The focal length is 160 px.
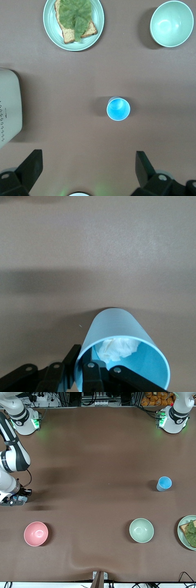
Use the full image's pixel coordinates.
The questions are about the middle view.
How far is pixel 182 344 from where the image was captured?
212 mm

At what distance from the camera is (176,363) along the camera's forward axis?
0.217 metres

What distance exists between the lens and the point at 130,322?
0.159 meters

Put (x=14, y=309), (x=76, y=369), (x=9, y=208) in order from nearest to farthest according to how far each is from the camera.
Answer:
(x=76, y=369), (x=9, y=208), (x=14, y=309)

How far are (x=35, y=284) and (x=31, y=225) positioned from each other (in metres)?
0.067

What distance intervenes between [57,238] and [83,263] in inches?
1.59

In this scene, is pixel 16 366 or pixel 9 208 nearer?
pixel 9 208

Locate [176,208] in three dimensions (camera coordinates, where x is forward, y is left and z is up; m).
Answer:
(0.179, -0.087, 0.096)

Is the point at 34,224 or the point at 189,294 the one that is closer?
the point at 34,224

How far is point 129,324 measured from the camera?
0.152m

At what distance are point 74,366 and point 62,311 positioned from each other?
0.263ft

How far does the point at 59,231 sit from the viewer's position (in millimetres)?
175

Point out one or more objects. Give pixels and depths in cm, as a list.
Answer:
- blue cup (144, 362): 16.7 cm

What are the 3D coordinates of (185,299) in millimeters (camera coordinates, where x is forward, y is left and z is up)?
(200, -109, -6)

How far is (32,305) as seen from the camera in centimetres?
19.0

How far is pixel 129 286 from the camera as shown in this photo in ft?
0.632

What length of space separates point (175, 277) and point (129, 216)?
0.294ft

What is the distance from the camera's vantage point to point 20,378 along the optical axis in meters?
0.098
